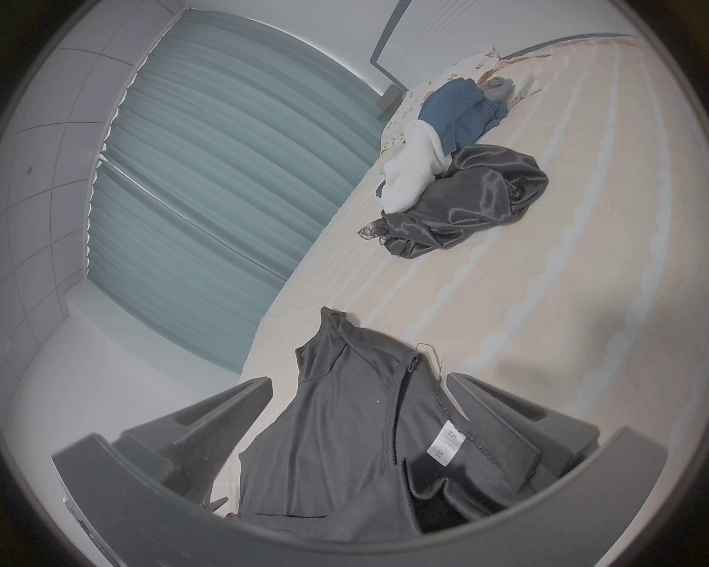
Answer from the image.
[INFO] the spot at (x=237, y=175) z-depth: 1.231 m
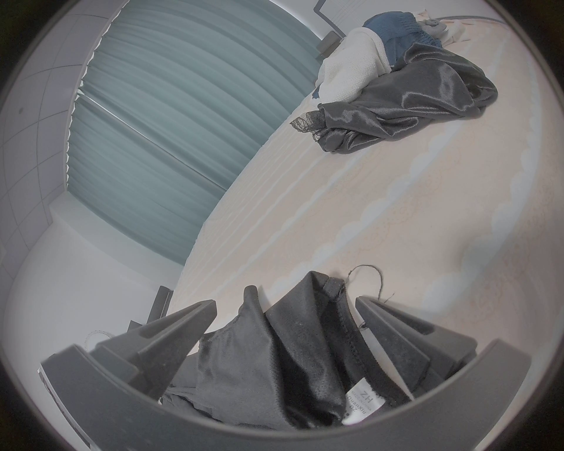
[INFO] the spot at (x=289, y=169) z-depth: 0.312 m
